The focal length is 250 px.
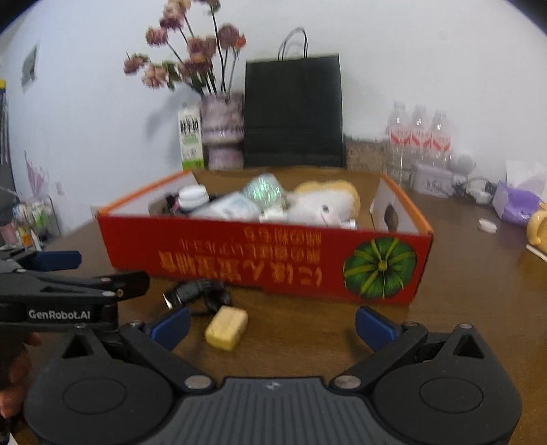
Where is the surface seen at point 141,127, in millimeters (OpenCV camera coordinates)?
(-536, -483, 844)

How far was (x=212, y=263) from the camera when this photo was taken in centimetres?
22.4

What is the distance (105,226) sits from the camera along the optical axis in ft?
0.774

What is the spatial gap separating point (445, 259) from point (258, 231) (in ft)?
0.797

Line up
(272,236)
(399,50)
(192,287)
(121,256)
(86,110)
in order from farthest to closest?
1. (86,110)
2. (399,50)
3. (121,256)
4. (192,287)
5. (272,236)

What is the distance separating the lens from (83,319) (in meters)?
0.098

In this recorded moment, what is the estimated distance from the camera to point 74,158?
1029 mm

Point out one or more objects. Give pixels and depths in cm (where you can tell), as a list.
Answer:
- small yellow block (226,328): 17.8 cm
- shiny pouch (265,190): 32.8 cm
- plush lamb (325,205): 27.4 cm
- black cable (200,294)

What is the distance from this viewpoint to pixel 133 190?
39.13 inches

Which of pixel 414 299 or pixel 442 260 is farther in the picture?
pixel 442 260

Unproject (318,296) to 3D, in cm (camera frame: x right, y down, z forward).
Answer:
(3.8, 4.3, 21.7)

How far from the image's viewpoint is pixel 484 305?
19.0 centimetres

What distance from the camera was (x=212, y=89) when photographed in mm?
601

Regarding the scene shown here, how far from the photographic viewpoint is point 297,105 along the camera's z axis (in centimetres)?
57.2

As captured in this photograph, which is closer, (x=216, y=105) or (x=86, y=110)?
(x=216, y=105)

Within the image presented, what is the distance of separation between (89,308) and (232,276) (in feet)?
0.454

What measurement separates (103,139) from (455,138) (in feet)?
4.588

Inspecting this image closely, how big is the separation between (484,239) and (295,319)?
362 millimetres
